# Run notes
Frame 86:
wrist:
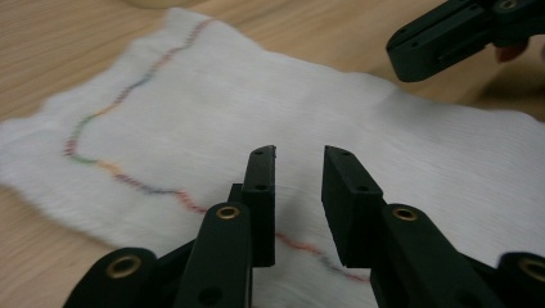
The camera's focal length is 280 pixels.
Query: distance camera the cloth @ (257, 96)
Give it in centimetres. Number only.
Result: 16.7
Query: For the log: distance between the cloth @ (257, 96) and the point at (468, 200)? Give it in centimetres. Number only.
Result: 12.4
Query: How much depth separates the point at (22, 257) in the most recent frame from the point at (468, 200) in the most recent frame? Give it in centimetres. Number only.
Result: 2.7
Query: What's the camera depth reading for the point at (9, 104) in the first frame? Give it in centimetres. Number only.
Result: 15.0
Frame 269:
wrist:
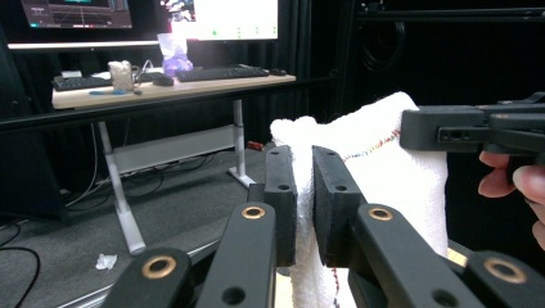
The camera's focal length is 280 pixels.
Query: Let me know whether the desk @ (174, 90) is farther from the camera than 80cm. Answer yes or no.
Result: yes
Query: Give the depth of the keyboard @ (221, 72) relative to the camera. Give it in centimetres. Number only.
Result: 140.1
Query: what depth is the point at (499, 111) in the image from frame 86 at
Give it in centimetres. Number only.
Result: 16.7
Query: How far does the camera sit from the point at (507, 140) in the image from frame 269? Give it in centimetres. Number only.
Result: 14.4
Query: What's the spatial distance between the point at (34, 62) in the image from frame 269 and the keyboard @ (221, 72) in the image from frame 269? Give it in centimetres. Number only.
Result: 99.6
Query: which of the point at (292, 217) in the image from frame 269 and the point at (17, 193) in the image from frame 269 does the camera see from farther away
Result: point at (17, 193) in the image from frame 269
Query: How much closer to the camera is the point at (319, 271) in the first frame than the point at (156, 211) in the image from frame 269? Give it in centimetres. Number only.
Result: 147.6
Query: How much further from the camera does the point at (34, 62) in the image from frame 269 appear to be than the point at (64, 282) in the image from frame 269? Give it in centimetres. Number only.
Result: 29.8
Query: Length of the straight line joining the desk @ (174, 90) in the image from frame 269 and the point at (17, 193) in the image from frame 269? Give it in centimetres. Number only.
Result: 93.9
